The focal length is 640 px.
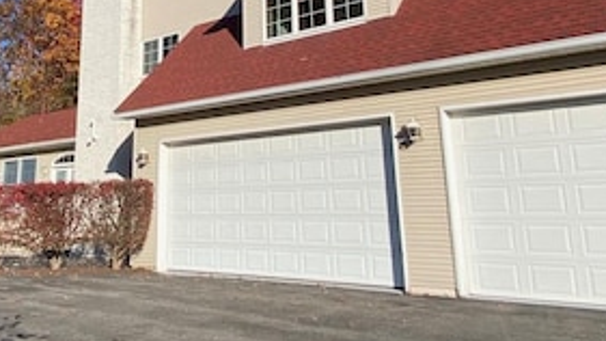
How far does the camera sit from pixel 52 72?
30.3 meters

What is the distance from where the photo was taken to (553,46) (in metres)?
8.39

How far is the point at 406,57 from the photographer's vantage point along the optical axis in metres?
9.67

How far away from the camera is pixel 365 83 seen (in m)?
10.0

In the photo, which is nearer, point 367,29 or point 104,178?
point 367,29

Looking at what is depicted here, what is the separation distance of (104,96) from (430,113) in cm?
946

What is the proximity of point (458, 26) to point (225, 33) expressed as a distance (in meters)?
5.91

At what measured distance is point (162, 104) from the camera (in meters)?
12.3

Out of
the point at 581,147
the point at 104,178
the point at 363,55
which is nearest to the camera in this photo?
the point at 581,147

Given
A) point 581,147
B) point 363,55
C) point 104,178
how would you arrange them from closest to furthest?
point 581,147 < point 363,55 < point 104,178

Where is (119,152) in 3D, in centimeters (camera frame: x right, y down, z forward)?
(-460, -46, 1562)

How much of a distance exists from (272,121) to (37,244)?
17.2ft

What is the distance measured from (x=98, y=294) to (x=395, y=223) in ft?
14.6

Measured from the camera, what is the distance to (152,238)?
12460mm

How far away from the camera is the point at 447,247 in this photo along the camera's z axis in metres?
9.29

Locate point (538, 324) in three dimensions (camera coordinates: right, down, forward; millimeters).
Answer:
(2476, 1605, 7576)

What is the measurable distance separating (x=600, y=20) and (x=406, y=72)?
8.29 feet

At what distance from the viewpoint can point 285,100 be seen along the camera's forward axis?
10.9 m

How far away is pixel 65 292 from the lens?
9.36 metres

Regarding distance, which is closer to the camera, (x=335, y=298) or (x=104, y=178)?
(x=335, y=298)

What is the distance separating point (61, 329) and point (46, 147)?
40.7ft

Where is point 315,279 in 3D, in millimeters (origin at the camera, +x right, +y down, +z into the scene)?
(151, 1671, 10547)
